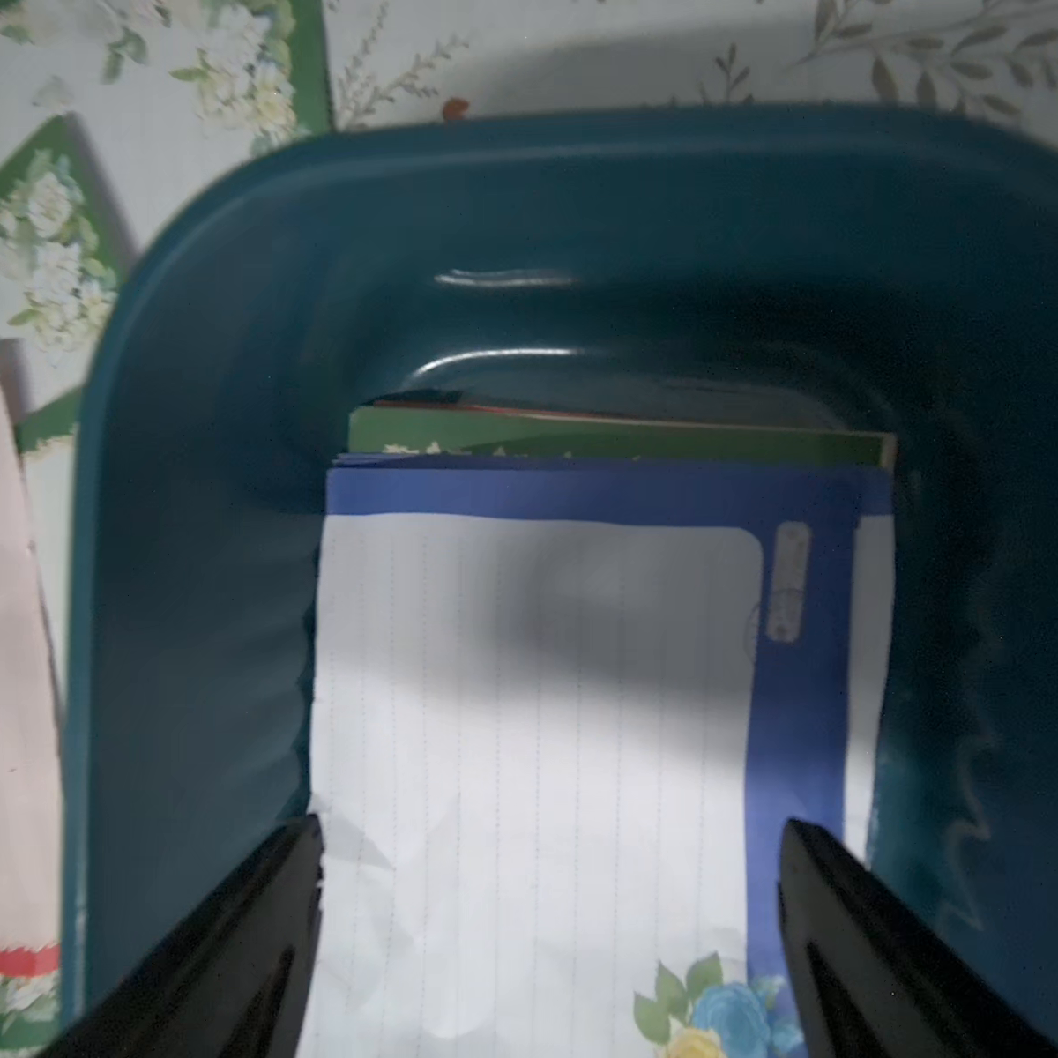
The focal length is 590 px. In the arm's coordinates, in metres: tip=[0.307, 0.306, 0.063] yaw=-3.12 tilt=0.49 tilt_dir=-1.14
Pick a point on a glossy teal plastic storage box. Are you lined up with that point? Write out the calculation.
Glossy teal plastic storage box: at (543, 284)
Spot straight below the gripper: (596, 758)
Error right in the picture ≈ -0.010 m
Error up in the picture ≈ 0.095 m
Picture right, in the arm's axes = (cos(yaw), sin(yaw)) = (cos(-3.12), sin(-3.12)) = (-1.000, -0.022)
Picture up, in the arm's axes = (-sin(yaw), cos(yaw)) = (0.022, -1.000)
Move = error right × picture right + error up × picture up = -0.010 × (-1.000, -0.022) + 0.095 × (0.022, -1.000) = (0.012, -0.095) m
Goal = tip + move = (0.307, 0.306) + (0.012, -0.095) = (0.319, 0.211) m
Distance to move = √(0.012² + (-0.095)²) = 0.096 m
Lined up (within 0.02 m)? 0.096 ≥ 0.02, so no
